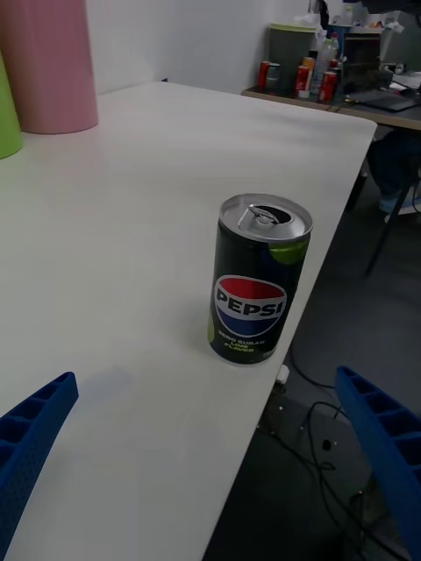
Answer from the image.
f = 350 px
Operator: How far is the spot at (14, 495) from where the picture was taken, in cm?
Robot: About 9.4 cm
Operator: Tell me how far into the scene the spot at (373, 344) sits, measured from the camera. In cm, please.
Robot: About 136.2 cm
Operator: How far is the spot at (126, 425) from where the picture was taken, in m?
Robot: About 0.199 m
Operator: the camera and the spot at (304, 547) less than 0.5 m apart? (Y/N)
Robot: N
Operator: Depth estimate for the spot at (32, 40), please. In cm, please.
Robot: About 48.5 cm
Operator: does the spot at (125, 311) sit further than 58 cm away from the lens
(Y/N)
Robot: N
